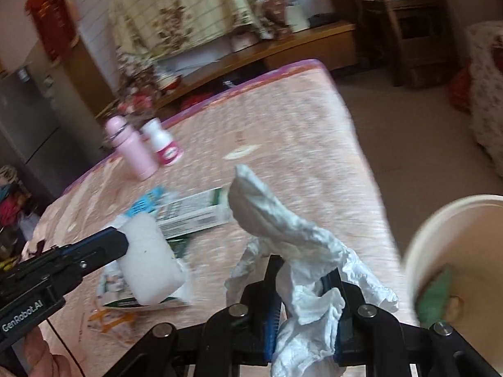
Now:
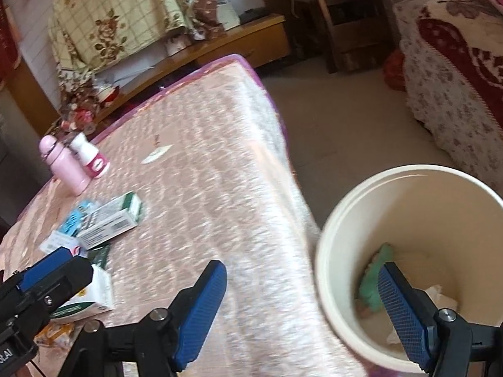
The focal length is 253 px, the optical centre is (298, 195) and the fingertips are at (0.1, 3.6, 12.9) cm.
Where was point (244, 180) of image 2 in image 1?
[349, 194]
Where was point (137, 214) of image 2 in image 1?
[227, 212]
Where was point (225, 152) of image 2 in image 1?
[326, 162]
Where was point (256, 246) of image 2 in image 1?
[365, 259]
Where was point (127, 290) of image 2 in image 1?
[212, 288]
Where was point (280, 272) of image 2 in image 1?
[388, 285]
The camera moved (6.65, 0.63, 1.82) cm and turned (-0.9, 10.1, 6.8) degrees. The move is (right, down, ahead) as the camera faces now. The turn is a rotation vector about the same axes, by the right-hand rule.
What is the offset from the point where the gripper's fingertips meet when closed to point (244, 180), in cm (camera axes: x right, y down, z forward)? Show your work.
Match in image 1: (349, 194)
Lens distortion: small
Without the rotation = (349, 194) rotated by (0.9, -10.1, -6.8) degrees = (303, 187)
Disparity in x = 303 - 244 = 59 px
Pixels from centre = 303 - 298 = 5 px
Depth = (focal length * move right - pixels from centre * move ahead) / disparity = (253 * 6.65 - 5 * 1.82) / 59 = (1682.45 - 9.1) / 59 = 1673.35 / 59 = 28.4 cm
Right of the camera ~ -6.2 cm
Down from the camera ~ -1.7 cm
Offset = (right, down, depth) - fingertips = (-6.2, -1.7, 28.4) - (0.1, 3.6, 12.9) = (-6.3, -5.3, 15.5) cm
Between the fingers? no
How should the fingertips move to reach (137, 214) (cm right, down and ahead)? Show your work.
Match in image 1: (227, 212)
Lens distortion: too large to triangulate
Depth ~ 28.5 cm
Right of the camera ~ -21.5 cm
Down from the camera ~ 2.5 cm
Offset = (right, down, depth) - fingertips = (-21.5, 2.5, 28.5) - (0.1, 3.6, 12.9) = (-21.6, -1.1, 15.6) cm
Between the fingers? no
